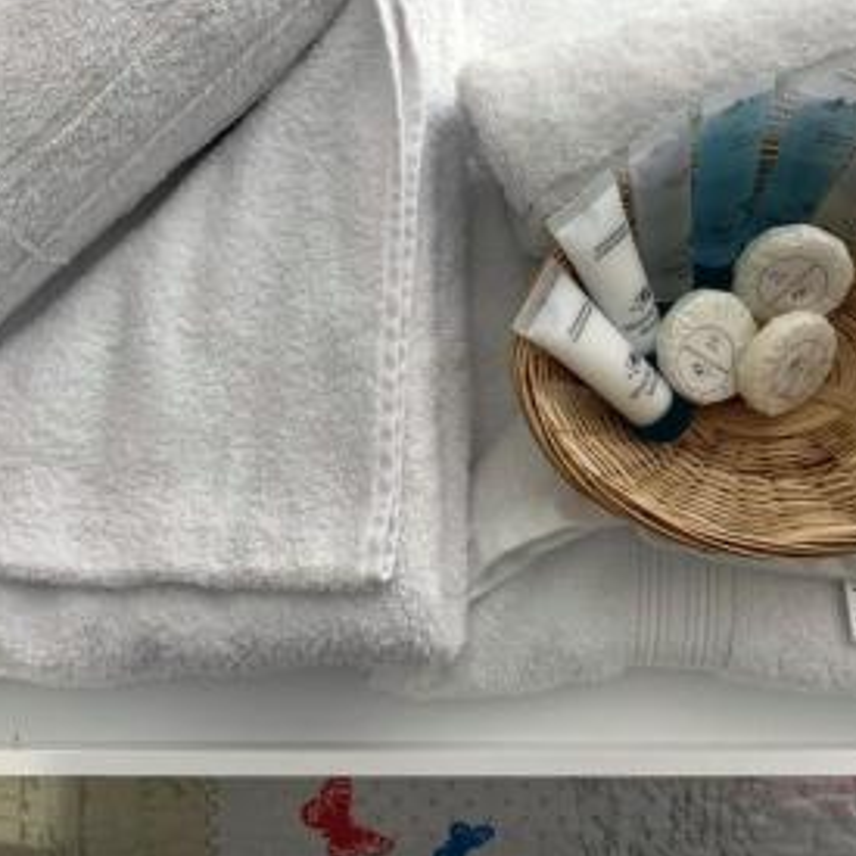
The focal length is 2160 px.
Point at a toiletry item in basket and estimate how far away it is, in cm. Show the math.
Pixel: (726, 175)
Edges: (708, 287), (742, 88)
Span in the image = √((742 - 708)² + (287 - 88)²) = 202 px
True span ≈ 7.9 cm
Depth = focal length · true span / span in the image = 2160 · 7.9 / 202 = 84.5 cm
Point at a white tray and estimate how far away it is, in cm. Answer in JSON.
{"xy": [384, 720], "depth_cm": 85.9}
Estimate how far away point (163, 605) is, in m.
0.817
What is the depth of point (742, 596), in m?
0.844
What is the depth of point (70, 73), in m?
0.812
